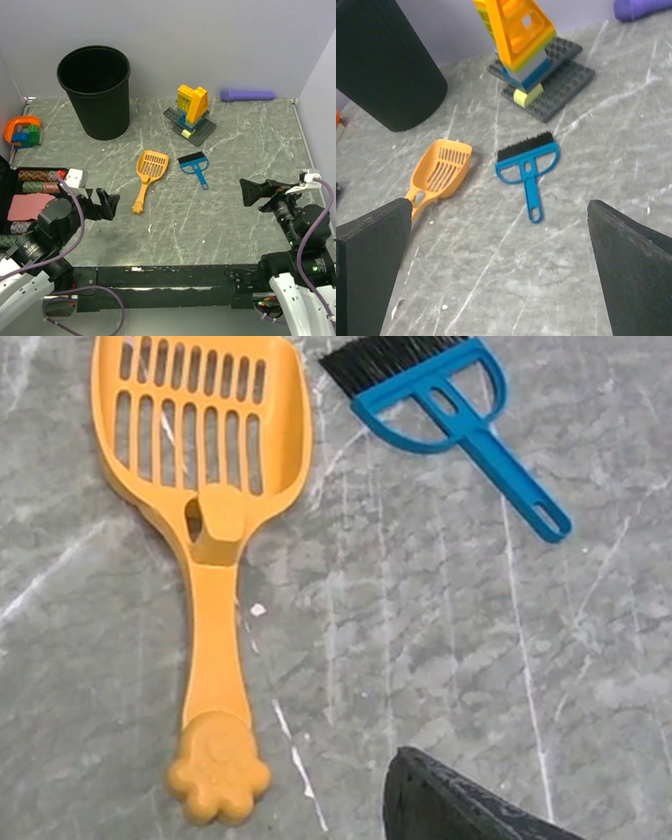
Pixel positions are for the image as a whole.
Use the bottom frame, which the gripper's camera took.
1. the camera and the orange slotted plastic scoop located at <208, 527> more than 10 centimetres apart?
yes
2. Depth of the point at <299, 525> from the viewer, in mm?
About 405 millimetres from the camera.
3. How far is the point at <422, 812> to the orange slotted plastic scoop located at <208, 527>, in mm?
Somewhere around 218 millimetres.
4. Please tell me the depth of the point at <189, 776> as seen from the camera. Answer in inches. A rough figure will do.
It's about 12 inches away.
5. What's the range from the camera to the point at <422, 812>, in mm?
Close to 127 millimetres.
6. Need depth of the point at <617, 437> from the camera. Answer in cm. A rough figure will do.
Roughly 54 centimetres.
